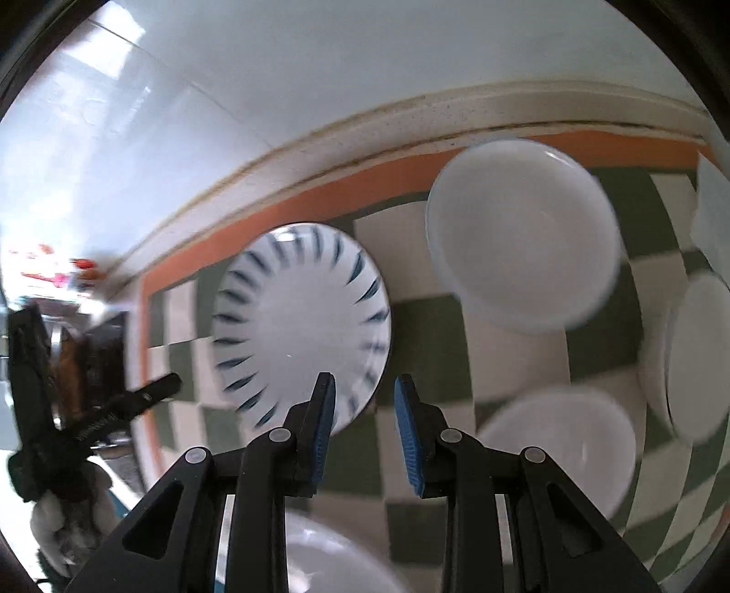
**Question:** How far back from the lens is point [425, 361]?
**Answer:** 199 millimeters

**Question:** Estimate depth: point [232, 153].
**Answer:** 212 millimeters

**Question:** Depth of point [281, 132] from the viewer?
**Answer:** 202 millimeters

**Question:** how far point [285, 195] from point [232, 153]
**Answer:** 74 millimeters

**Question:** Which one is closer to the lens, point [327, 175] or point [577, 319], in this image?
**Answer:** point [577, 319]

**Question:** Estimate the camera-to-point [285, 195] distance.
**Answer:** 266 millimeters

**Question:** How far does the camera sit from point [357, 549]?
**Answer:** 164 millimeters

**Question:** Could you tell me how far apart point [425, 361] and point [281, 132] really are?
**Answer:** 224 millimeters

